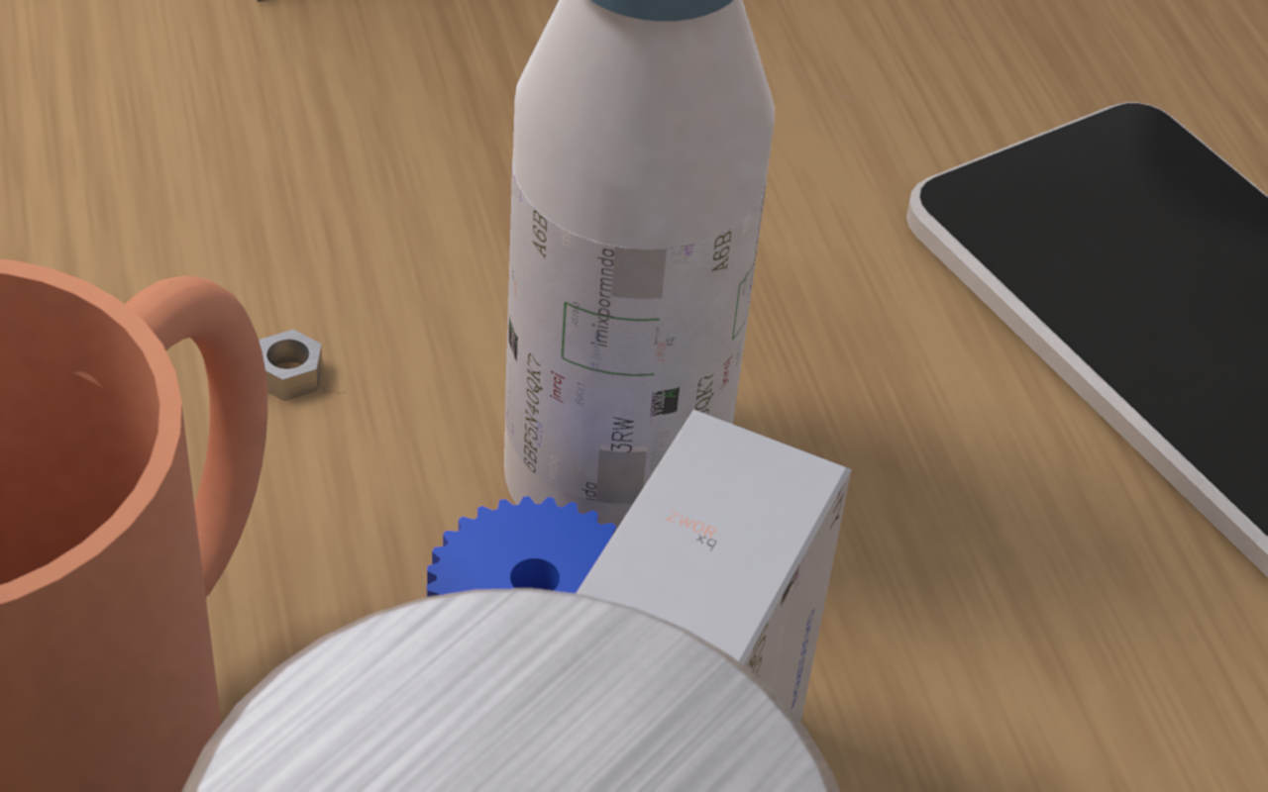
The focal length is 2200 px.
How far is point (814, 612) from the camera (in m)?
0.375
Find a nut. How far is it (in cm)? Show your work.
Pixel: (291, 351)
Edge pixels: (288, 331), (299, 396)
Size in the image = √((299 - 288)² + (396 - 331)²) = 66 px
Real size ≈ 1.4 cm
Distance from the camera = focal length × real size / size in the image = 2200 × 1.4 / 66 = 46.7 cm
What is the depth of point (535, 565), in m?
0.402
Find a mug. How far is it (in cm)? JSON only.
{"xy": [138, 579], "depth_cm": 29.9}
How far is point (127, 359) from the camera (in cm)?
32.2
